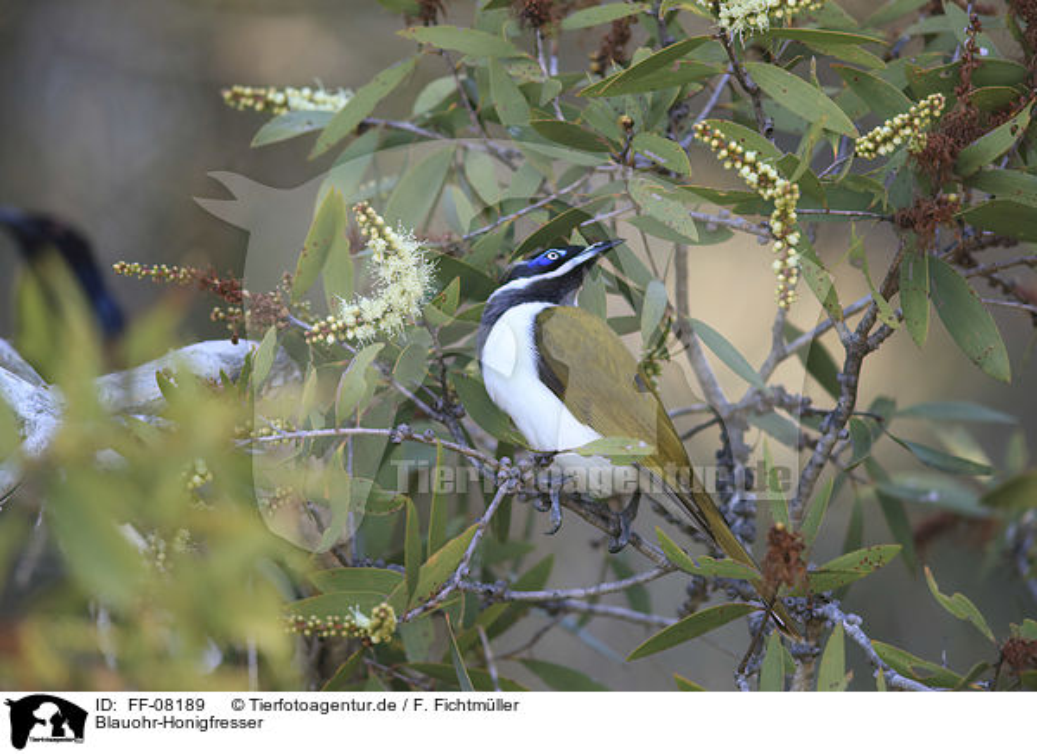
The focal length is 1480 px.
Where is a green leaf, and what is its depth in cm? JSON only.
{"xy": [655, 71], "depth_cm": 80.6}
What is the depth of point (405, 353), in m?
0.814
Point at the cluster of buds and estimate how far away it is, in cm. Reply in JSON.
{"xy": [768, 192], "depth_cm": 77.9}
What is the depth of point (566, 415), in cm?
83.5
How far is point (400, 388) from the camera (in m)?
0.823
